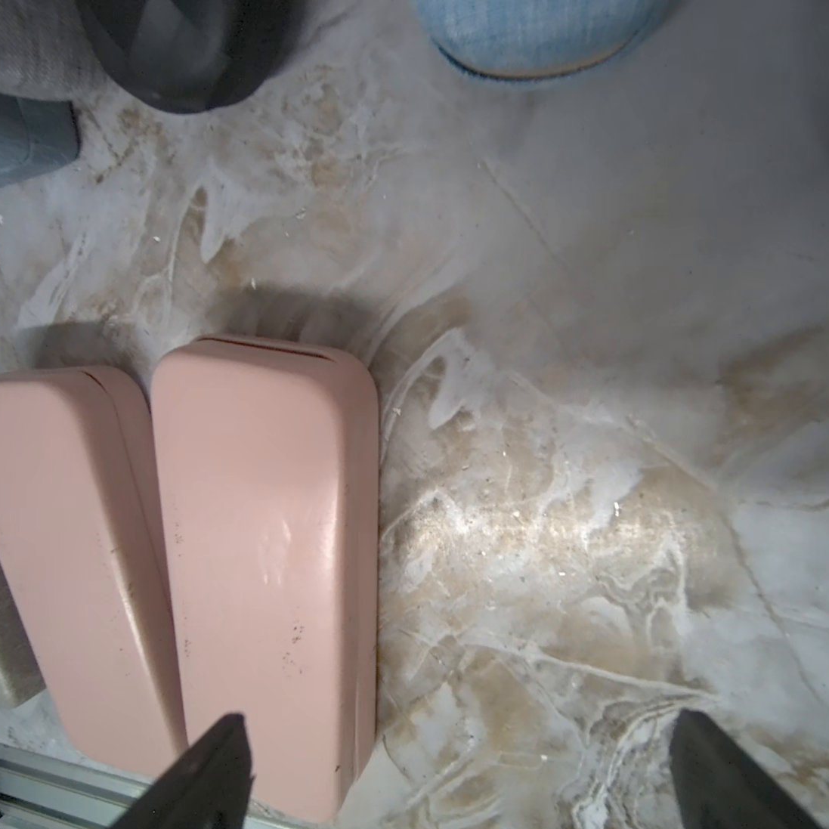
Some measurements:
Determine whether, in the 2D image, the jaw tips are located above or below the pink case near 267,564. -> below
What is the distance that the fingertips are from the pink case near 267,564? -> approximately 9.1 centimeters
